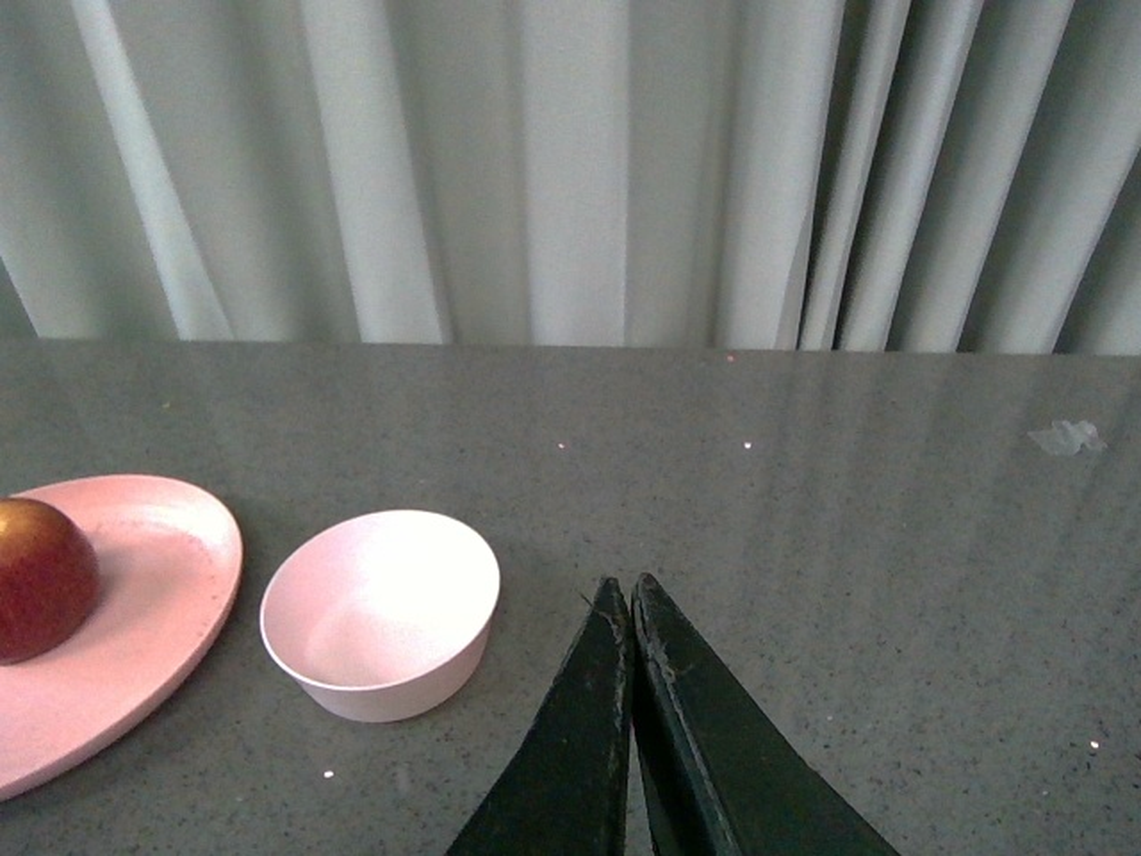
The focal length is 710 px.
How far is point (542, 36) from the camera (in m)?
0.549
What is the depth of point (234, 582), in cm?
40.3
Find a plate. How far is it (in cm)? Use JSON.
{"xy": [168, 543], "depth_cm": 45.4}
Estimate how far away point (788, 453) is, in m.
0.548
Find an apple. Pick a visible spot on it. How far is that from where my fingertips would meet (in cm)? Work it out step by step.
Where the fingertips would meet: at (626, 596), depth ≈ 10.0 cm
Apple: at (49, 566), depth ≈ 37.3 cm
Ahead = object depth - fingertip depth = 37.3 - 10.0 = 27.3 cm
Right of the fingertips ≈ -28.5 cm
Down from the fingertips ≈ 4.6 cm
Straight-line distance = sqrt(ahead^2 + right^2 + down^2) = sqrt(27.3^2 + (-28.5)^2 + 4.6^2) = 39.7 cm
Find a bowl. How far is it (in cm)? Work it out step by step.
Position in the image: (378, 610)
Edge pixels: (306, 691), (468, 528)
Span in pixels = sqrt((468 - 306)^2 + (691 - 528)^2) = 230 px
Actual span ≈ 12.1 cm
Depth = focal length * actual span / span in pixels = 710 * 12.1 / 230 = 37.4 cm
